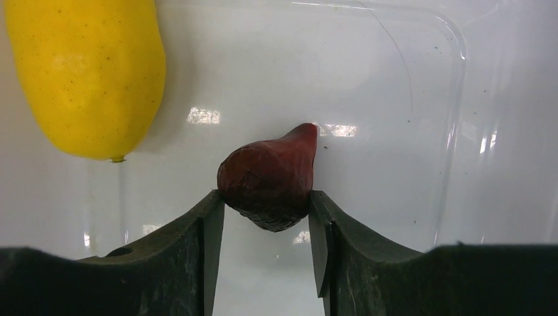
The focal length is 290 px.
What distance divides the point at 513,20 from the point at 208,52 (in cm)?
17.2

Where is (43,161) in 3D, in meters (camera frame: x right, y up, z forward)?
(-0.148, -0.001, 0.175)

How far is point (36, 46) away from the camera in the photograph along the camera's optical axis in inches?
4.46

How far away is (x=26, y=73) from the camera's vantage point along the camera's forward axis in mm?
118

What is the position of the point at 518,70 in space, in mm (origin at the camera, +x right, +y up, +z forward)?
(138, 52, 164)

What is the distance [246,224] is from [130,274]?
0.433 feet

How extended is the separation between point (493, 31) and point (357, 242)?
0.16m

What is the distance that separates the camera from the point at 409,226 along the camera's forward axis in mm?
182

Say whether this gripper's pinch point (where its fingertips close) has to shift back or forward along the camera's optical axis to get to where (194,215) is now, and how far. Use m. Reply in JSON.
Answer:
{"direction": "back", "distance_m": 0.044}

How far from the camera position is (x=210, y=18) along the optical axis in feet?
0.52

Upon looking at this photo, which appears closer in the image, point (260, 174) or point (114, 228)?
point (260, 174)

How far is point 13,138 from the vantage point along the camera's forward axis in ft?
0.57

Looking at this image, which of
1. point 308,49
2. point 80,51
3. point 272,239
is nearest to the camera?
point 80,51

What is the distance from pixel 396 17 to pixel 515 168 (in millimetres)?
119

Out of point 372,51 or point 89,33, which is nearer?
point 89,33

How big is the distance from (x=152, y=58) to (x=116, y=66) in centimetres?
1.8

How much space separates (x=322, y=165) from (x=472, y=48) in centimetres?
10.9

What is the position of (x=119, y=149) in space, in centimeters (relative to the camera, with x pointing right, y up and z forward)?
(-7.9, 0.5, 13.8)

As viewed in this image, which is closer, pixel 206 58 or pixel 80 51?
pixel 80 51

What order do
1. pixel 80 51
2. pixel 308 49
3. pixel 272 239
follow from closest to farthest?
pixel 80 51 < pixel 308 49 < pixel 272 239

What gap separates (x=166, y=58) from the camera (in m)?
0.16

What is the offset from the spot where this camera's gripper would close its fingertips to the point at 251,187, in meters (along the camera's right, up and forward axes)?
(-0.007, 0.006, -0.022)

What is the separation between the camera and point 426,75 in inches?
6.51

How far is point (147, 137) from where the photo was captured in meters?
0.17

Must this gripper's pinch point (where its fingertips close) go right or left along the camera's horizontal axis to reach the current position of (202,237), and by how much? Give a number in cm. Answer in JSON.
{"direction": "left", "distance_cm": 2.0}

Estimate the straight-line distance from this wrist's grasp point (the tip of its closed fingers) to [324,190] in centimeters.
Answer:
4.4

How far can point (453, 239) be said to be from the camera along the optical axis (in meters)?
0.18
